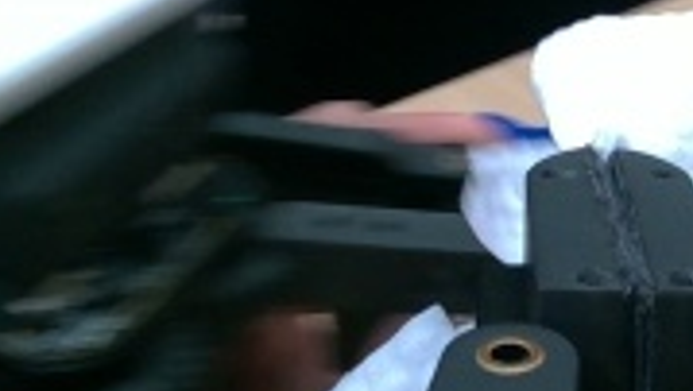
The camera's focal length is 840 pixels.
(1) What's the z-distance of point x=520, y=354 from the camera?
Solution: 72 millimetres
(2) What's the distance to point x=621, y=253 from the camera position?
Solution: 82 millimetres
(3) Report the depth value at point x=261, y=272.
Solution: 157 millimetres
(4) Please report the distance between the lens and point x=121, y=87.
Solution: 124 millimetres
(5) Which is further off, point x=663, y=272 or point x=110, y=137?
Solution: point x=110, y=137
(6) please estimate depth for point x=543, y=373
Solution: 67 millimetres
